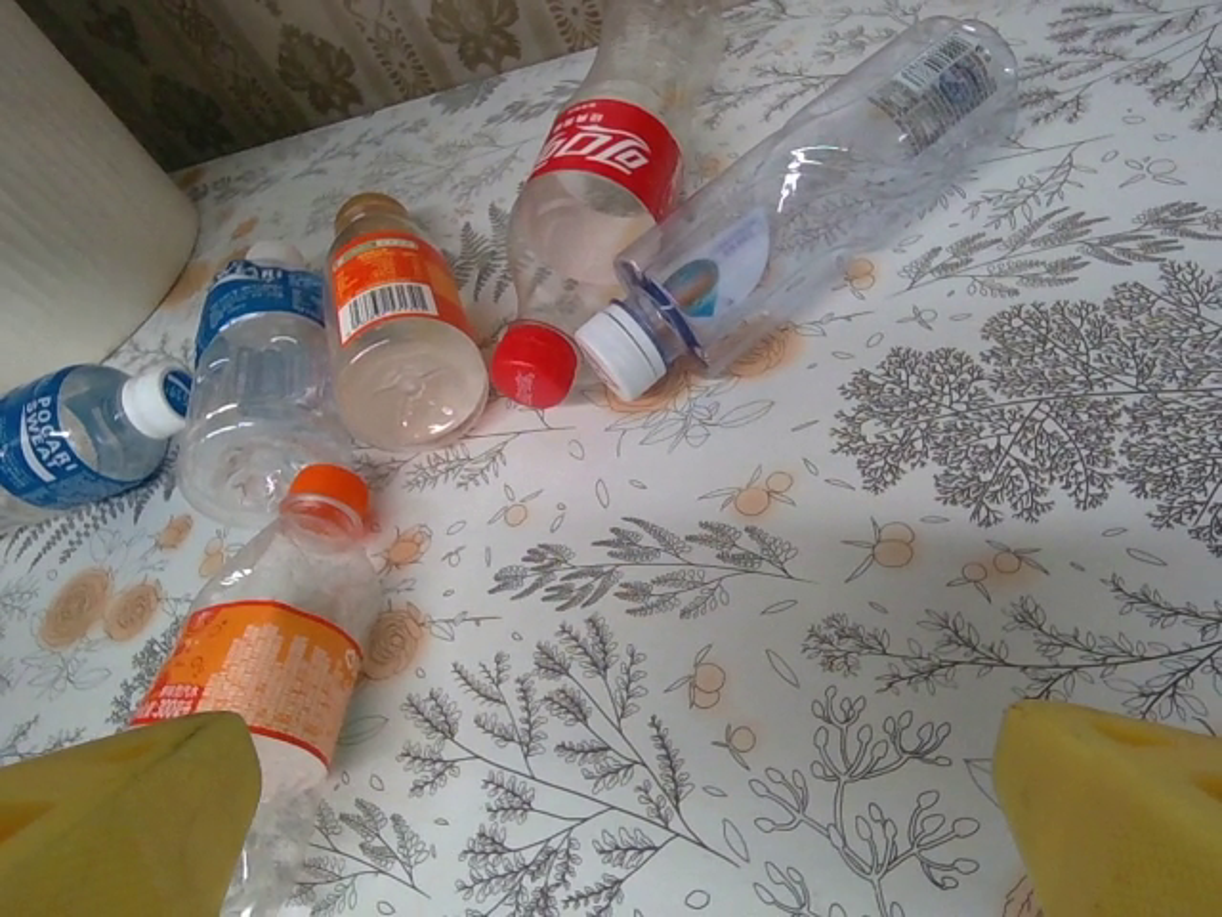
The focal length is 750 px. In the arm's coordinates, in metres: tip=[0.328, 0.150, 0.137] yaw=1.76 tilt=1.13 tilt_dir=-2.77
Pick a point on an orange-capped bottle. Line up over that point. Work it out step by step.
Orange-capped bottle: at (409, 371)
Going straight down, the gripper lands at: (803, 879)
Error right in the picture ≈ -0.108 m
Error up in the picture ≈ 0.165 m
Picture right, in the arm's axes = (cos(yaw), sin(yaw)) = (cos(1.76), sin(1.76)) = (-0.188, 0.982)
Picture up, in the arm's axes = (-sin(yaw), cos(yaw)) = (-0.982, -0.188)
Move = error right * picture right + error up * picture up = -0.108 * (-0.188, 0.982) + 0.165 * (-0.982, -0.188) = (-0.142, -0.137) m
New position = tip + move = (0.328, 0.150) + (-0.142, -0.137) = (0.186, 0.013) m
Distance to move = sqrt((-0.142)^2 + (-0.137)^2) = 0.197 m
Lined up before the move (within 0.02 m)? 0.197 >= 0.02, so no
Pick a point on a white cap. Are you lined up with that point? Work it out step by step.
White cap: at (621, 352)
Going straight down, the gripper lands at: (803, 879)
Error right in the picture ≈ -0.029 m
Error up in the picture ≈ 0.155 m
Picture right, in the arm's axes = (cos(yaw), sin(yaw)) = (cos(1.76), sin(1.76)) = (-0.188, 0.982)
Picture up, in the arm's axes = (-sin(yaw), cos(yaw)) = (-0.982, -0.188)
Move = error right * picture right + error up * picture up = -0.029 * (-0.188, 0.982) + 0.155 * (-0.982, -0.188) = (-0.147, -0.058) m
New position = tip + move = (0.328, 0.150) + (-0.147, -0.058) = (0.181, 0.092) m
Distance to move = sqrt((-0.147)^2 + (-0.058)^2) = 0.158 m
Lined up (within 0.02 m)? 0.158 >= 0.02, so no
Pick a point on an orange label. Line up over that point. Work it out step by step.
Orange label: at (273, 663)
Going straight down, the gripper lands at: (803, 879)
Error right in the picture ≈ -0.142 m
Error up in the picture ≈ 0.061 m
Picture right, in the arm's axes = (cos(yaw), sin(yaw)) = (cos(1.76), sin(1.76)) = (-0.188, 0.982)
Picture up, in the arm's axes = (-sin(yaw), cos(yaw)) = (-0.982, -0.188)
Move = error right * picture right + error up * picture up = -0.142 * (-0.188, 0.982) + 0.061 * (-0.982, -0.188) = (-0.033, -0.151) m
New position = tip + move = (0.328, 0.150) + (-0.033, -0.151) = (0.295, -0.001) m
Distance to move = sqrt((-0.033)^2 + (-0.151)^2) = 0.155 m
Lined up before the move (within 0.02 m)? 0.155 >= 0.02, so no
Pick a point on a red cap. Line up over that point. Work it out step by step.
Red cap: at (537, 358)
Going straight down, the gripper lands at: (803, 879)
Error right in the picture ≈ -0.059 m
Error up in the picture ≈ 0.160 m
Picture right, in the arm's axes = (cos(yaw), sin(yaw)) = (cos(1.76), sin(1.76)) = (-0.188, 0.982)
Picture up, in the arm's axes = (-sin(yaw), cos(yaw)) = (-0.982, -0.188)
Move = error right * picture right + error up * picture up = -0.059 * (-0.188, 0.982) + 0.160 * (-0.982, -0.188) = (-0.146, -0.088) m
New position = tip + move = (0.328, 0.150) + (-0.146, -0.088) = (0.182, 0.062) m
Distance to move = sqrt((-0.146)^2 + (-0.088)^2) = 0.170 m
Lined up before the move (within 0.02 m)? 0.170 >= 0.02, so no
